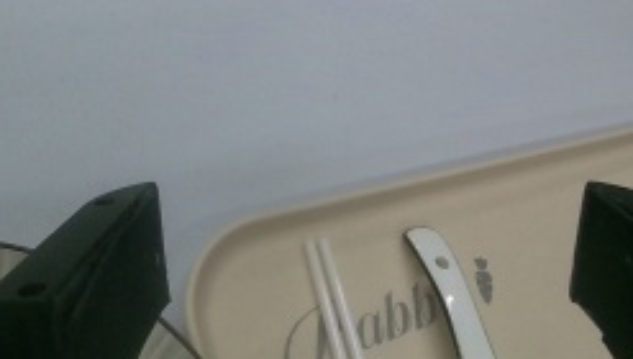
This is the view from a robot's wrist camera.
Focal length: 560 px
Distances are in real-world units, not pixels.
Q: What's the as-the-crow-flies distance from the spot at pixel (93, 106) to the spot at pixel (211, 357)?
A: 10.6 centimetres
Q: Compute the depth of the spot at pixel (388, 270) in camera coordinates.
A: 21.9 centimetres
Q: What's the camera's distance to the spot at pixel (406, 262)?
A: 22.4 centimetres
